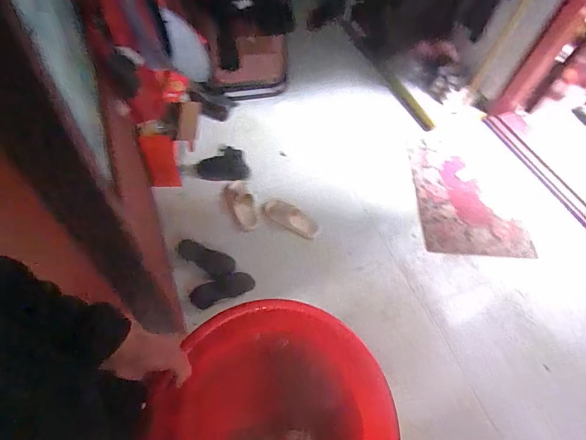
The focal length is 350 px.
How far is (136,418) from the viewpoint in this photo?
0.458 meters

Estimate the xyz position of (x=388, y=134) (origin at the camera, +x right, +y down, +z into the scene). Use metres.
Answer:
(0.533, -0.474, 1.971)

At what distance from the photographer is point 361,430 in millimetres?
558

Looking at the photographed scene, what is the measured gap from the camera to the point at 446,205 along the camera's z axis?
1708mm

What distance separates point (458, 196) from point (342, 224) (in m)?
0.606

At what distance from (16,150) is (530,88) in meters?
2.347

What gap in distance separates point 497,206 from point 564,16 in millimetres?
903

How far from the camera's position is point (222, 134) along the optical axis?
75.43 inches

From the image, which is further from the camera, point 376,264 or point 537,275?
point 537,275

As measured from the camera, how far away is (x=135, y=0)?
0.861 metres

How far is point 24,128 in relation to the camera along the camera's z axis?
420 mm

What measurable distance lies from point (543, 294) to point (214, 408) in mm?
1715

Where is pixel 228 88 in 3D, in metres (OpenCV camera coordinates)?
(-0.363, -0.737, 1.978)

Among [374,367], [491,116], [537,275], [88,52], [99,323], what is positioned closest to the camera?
[99,323]

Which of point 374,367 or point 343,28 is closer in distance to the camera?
point 374,367

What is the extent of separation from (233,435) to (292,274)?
0.953 m

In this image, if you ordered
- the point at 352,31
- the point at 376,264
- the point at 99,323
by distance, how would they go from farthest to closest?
the point at 352,31 → the point at 376,264 → the point at 99,323

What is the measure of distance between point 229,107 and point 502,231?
152.6cm

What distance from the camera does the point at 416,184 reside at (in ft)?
5.823

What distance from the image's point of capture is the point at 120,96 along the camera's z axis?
1.050 metres

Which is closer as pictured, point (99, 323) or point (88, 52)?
point (99, 323)

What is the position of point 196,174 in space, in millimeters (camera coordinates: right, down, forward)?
(-474, -224, 1730)

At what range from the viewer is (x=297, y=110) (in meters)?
1.993
